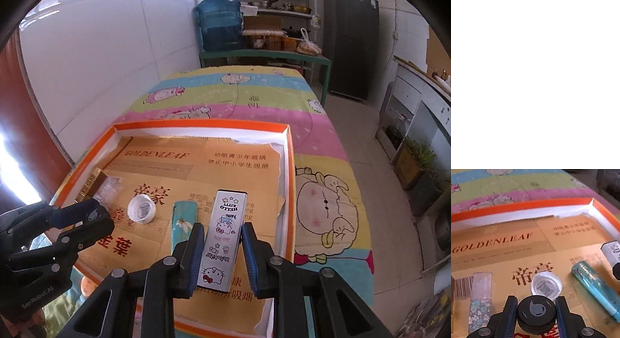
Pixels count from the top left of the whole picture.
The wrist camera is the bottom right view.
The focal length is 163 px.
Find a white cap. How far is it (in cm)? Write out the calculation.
Pixel: (546, 287)
Edge pixels: (532, 280), (561, 289)
Apparent size = √((561 − 532)² + (289 − 280)²) = 30 px
Actual size ≈ 3.0 cm
Distance = focal length × actual size / apparent size = 163 × 3.0 / 30 = 16.3 cm
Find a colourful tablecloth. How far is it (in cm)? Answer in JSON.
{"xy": [488, 183], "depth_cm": 36.5}
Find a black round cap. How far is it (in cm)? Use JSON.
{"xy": [536, 313], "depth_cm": 10.8}
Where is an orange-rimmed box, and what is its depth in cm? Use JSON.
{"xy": [498, 207], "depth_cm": 22.5}
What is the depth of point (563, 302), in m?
0.110
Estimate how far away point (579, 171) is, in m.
2.132
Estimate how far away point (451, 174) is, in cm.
44.2
